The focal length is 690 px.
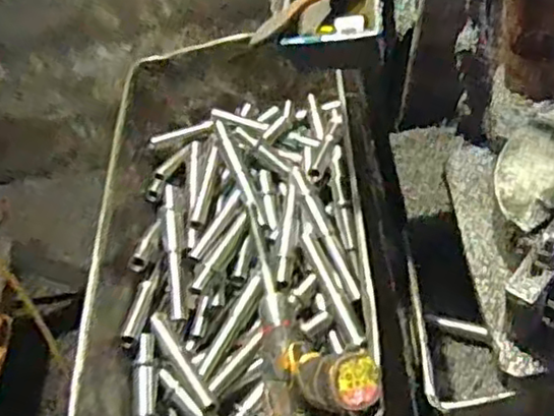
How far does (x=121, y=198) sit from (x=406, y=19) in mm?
506

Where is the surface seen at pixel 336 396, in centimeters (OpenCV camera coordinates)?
(5.9, 17.1, 65.4)

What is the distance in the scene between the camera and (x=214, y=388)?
2.908 ft

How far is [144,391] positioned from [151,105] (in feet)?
1.494

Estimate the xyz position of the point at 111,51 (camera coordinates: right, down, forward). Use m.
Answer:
(-0.383, -0.377, 1.707)

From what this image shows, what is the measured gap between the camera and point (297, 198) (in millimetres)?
935

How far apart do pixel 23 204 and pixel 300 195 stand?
149.6cm

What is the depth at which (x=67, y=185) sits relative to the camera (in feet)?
7.170

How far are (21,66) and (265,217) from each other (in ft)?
3.406

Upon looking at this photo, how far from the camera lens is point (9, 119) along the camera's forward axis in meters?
1.928

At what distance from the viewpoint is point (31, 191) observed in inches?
86.15

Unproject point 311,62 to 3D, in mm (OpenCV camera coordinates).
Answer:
(59, -239, 1121)

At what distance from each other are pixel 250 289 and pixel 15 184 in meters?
1.428

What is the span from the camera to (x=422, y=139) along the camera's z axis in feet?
4.237

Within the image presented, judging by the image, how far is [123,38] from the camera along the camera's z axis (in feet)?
5.475

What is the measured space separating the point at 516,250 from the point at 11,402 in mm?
1247

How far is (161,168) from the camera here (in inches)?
41.87

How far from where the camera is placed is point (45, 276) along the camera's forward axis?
192.1cm
